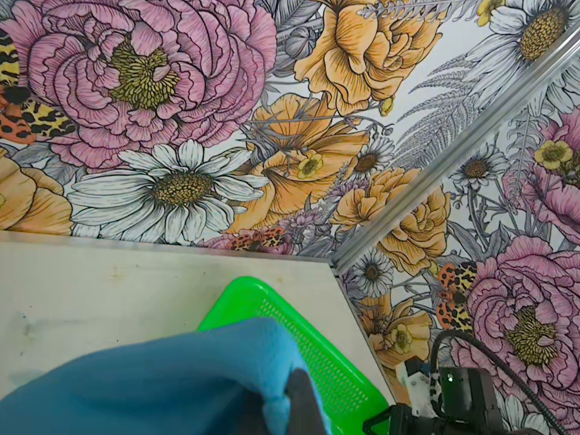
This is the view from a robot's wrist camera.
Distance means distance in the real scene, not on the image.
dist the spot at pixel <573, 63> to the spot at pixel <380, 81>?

About 17.1 inches apart.

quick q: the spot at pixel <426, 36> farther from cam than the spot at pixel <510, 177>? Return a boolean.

False

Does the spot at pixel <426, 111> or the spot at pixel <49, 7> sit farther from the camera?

I'd go with the spot at pixel <426, 111>.

